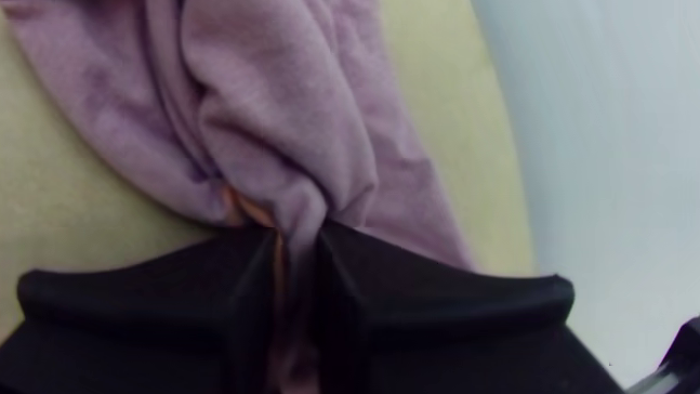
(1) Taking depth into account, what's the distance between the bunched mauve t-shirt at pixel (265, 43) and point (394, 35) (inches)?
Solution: approx 4.6 in
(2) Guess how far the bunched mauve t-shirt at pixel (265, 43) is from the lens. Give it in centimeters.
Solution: The depth is 7.5 cm.
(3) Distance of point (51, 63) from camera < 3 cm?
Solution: Nope
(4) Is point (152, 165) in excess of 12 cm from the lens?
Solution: Nope
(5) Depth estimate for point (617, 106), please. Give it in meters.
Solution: It's about 0.262 m away.
